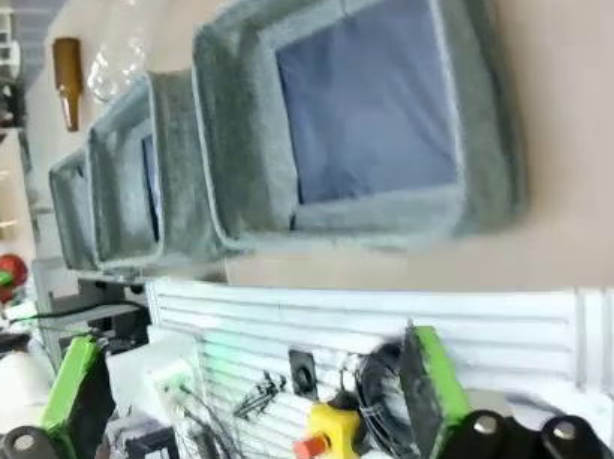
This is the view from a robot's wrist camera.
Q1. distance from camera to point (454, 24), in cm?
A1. Approx. 31.5 centimeters

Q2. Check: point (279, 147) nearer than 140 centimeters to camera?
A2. Yes

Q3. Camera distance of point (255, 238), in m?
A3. Approx. 0.491 meters

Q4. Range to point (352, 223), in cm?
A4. Approx. 48.9 centimeters

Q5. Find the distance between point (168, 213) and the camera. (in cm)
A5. Approx. 55.9 centimeters

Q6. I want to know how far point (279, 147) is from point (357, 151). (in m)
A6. Approx. 0.104 meters

